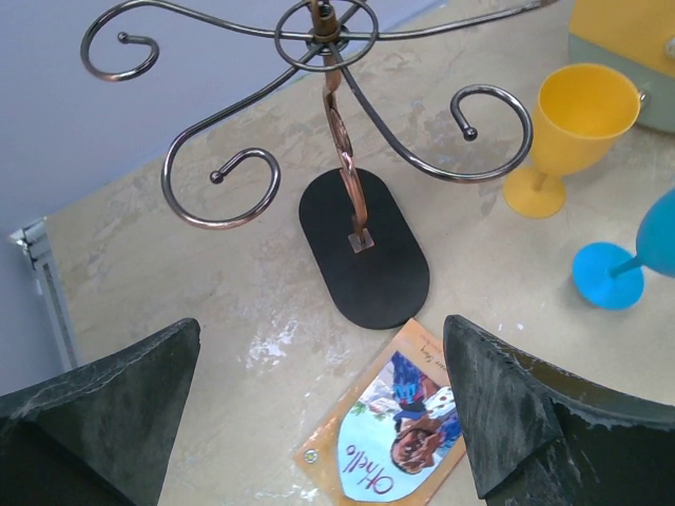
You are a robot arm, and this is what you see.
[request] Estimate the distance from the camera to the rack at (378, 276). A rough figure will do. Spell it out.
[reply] four hundred eighty-three millimetres
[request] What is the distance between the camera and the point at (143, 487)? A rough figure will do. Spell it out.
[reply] one hundred five millimetres
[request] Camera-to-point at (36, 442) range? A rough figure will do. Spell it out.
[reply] sixty-eight millimetres
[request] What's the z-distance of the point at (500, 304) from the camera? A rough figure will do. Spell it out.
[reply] four hundred seventy-one millimetres
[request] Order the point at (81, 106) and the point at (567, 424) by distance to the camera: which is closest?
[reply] the point at (567, 424)
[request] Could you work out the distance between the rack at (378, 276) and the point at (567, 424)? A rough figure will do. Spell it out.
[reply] four hundred thirteen millimetres
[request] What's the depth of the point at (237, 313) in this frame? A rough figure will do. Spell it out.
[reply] five hundred eight millimetres
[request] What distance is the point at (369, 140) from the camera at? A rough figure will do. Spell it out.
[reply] five hundred seventy-four millimetres
